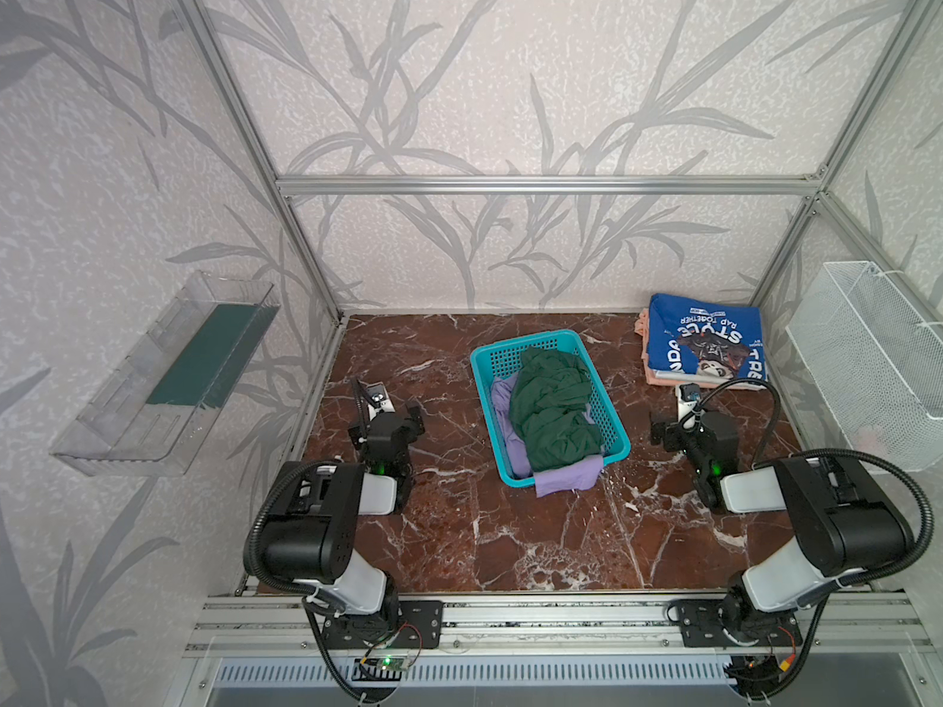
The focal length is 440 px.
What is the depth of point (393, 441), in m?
0.73
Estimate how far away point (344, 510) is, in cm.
47.5
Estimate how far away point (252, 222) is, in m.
0.92
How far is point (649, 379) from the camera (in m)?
1.07
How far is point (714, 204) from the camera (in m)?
1.04
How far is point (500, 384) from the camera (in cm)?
104.1
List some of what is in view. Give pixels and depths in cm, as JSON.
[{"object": "aluminium frame rail base", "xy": [279, 626], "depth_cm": 75.9}, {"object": "aluminium back crossbar", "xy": [775, 185], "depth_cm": 96.7}, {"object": "white wire mesh basket", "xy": [890, 407], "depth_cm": 79.1}]
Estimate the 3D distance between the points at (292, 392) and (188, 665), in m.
0.55
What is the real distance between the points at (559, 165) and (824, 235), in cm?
62.3
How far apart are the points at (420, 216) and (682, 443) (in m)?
0.78
